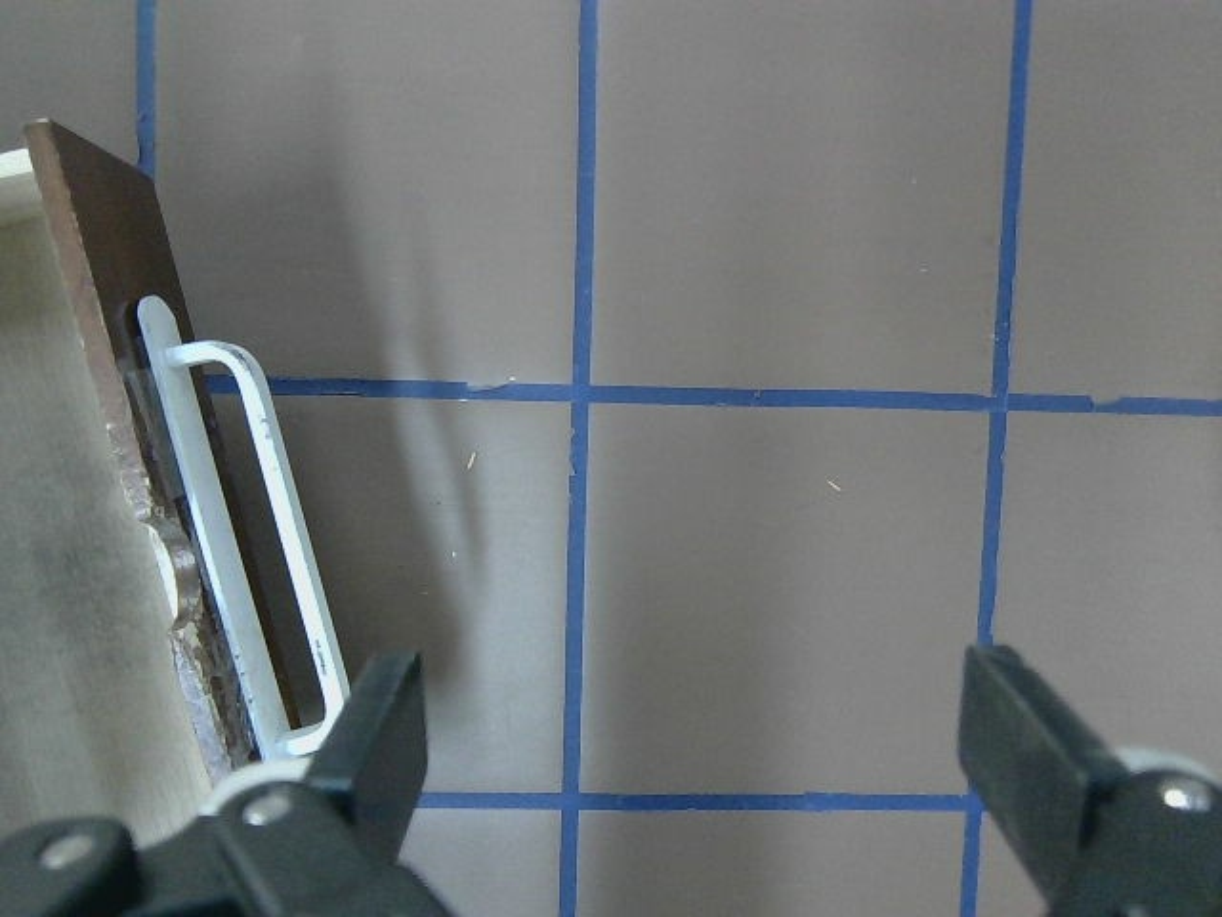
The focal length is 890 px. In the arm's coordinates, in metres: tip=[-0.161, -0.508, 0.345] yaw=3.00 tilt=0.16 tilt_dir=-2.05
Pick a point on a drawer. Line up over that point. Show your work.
Drawer: at (102, 222)
Where the gripper would land: (629, 490)
Error right in the picture ≈ -0.197 m
Error up in the picture ≈ 0.116 m
Picture right, in the arm's axes = (cos(yaw), sin(yaw)) = (cos(3.00), sin(3.00)) = (-0.990, 0.141)
Picture up, in the arm's axes = (-sin(yaw), cos(yaw)) = (-0.141, -0.990)
Move = error right × picture right + error up × picture up = -0.197 × (-0.990, 0.141) + 0.116 × (-0.141, -0.990) = (0.179, -0.143) m
Goal = tip + move = (-0.161, -0.508) + (0.179, -0.143) = (0.018, -0.651) m
Distance to move = √(0.179² + (-0.143)²) = 0.229 m
Lined up already (within 0.02 m)? 0.229 ≥ 0.02, so no
